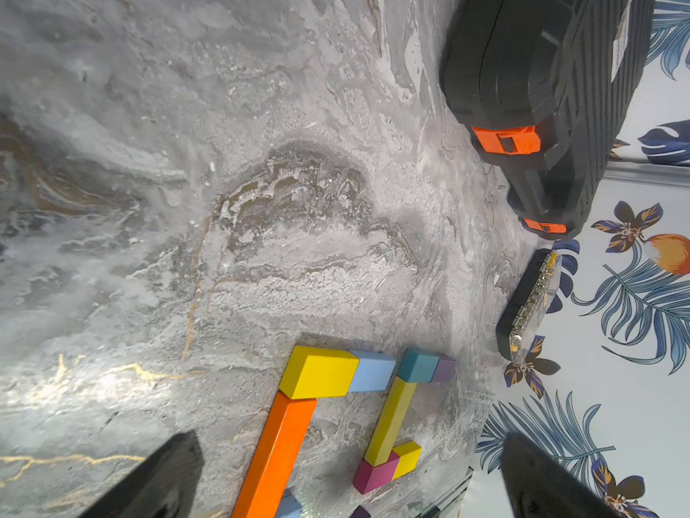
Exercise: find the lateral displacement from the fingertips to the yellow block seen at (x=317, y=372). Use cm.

Left: 2.3 centimetres

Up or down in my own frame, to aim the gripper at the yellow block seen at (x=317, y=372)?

Down

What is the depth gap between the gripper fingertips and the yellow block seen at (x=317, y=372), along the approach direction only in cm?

Roughly 10.5 centimetres

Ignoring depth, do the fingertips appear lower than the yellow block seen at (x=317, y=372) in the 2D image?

Yes

